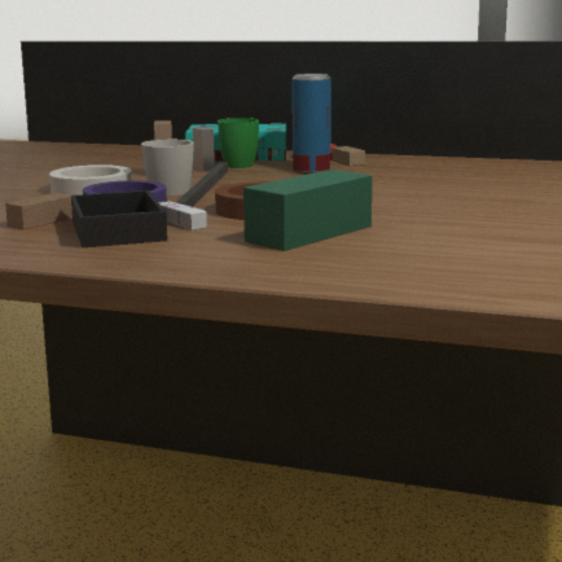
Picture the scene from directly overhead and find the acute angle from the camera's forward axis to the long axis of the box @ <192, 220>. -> 40°
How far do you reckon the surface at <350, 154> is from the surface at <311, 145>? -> 0.093 metres
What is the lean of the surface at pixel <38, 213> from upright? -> 0°
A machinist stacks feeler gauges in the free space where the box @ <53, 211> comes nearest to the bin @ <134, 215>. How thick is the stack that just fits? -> 0.015 metres
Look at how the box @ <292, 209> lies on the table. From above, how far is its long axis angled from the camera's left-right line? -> 47°
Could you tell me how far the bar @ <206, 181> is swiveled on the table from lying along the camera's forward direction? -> 7°
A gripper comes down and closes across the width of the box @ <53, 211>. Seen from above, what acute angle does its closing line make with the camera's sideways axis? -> 38°
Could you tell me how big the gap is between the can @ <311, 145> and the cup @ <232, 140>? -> 0.061 metres
